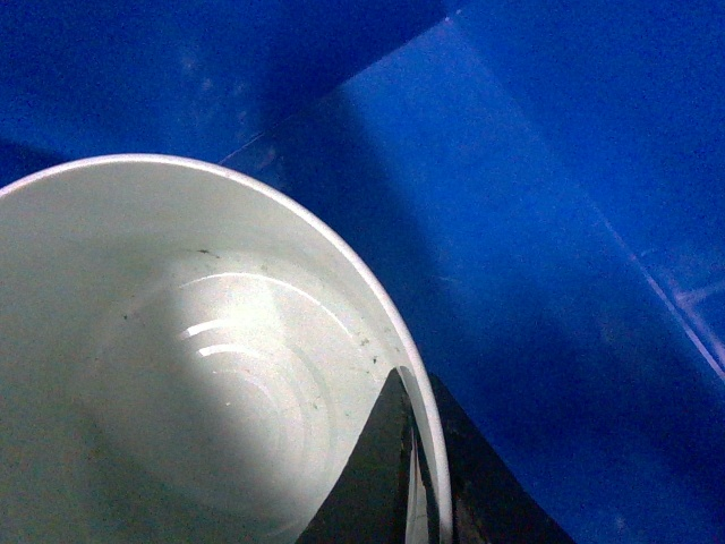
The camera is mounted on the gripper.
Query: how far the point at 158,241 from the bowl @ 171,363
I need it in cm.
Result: 3.6
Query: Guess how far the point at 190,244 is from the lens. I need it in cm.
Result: 11.5
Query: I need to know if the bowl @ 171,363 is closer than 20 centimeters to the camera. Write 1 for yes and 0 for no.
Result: 1
